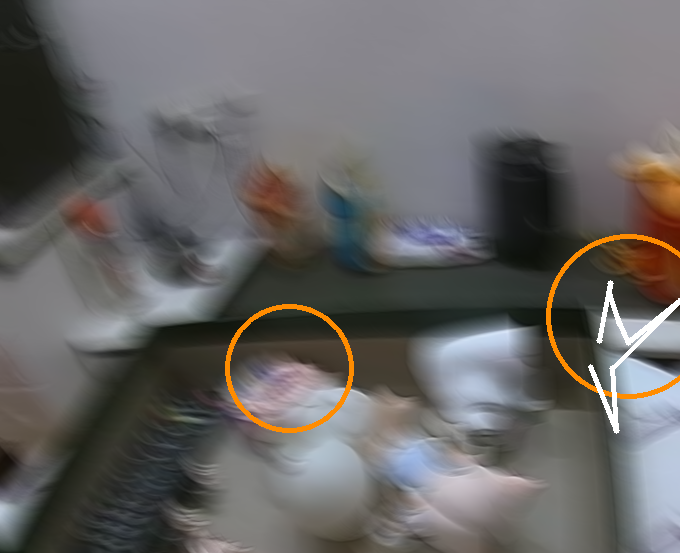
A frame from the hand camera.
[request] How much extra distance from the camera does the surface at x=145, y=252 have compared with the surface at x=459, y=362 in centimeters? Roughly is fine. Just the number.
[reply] 104
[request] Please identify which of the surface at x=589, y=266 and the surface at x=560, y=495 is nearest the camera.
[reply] surface at x=560, y=495
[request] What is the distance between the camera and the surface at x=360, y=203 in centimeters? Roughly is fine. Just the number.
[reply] 103
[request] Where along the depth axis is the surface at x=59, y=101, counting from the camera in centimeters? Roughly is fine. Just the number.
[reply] 108
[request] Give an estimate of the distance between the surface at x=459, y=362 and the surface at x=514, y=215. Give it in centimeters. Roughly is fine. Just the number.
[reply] 74
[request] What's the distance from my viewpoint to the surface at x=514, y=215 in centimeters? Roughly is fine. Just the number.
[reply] 93
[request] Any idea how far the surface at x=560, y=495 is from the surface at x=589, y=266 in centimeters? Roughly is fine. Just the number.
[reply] 82
